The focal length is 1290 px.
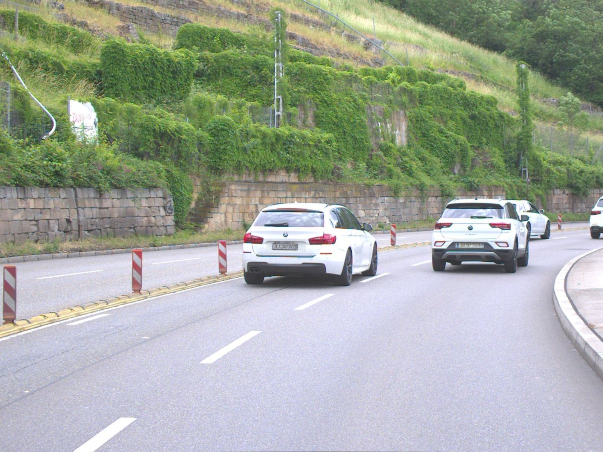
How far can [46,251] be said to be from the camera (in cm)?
3114

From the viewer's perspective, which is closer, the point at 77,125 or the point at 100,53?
the point at 77,125

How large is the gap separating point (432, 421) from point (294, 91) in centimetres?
4184

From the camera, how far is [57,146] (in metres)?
33.9

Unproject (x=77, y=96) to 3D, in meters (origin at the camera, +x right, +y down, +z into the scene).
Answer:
(-6.34, -3.65, 36.64)

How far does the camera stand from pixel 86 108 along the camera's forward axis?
36956 millimetres

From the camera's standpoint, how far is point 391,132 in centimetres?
6119

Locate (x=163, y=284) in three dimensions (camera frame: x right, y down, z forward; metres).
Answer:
(-2.46, 1.04, 23.07)

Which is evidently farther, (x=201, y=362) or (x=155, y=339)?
(x=155, y=339)

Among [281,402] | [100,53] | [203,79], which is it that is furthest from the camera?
[203,79]

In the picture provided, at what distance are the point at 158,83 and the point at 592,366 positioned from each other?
35190 mm

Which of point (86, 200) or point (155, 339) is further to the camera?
point (86, 200)

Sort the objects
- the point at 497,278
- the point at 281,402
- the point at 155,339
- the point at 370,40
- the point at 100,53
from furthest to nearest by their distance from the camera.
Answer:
the point at 370,40 → the point at 100,53 → the point at 497,278 → the point at 155,339 → the point at 281,402

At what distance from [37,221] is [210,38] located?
25.0 m

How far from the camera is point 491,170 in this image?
2718 inches

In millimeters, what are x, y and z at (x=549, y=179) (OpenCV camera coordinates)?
(14205, -2680, 73896)

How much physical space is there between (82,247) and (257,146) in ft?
47.1

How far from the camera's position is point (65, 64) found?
4289 cm

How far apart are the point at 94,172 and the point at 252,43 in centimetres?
2330

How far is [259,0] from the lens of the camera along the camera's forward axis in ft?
237

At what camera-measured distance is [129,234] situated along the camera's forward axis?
36912 millimetres

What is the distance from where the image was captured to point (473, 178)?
66.0m

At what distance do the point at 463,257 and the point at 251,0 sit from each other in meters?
47.5
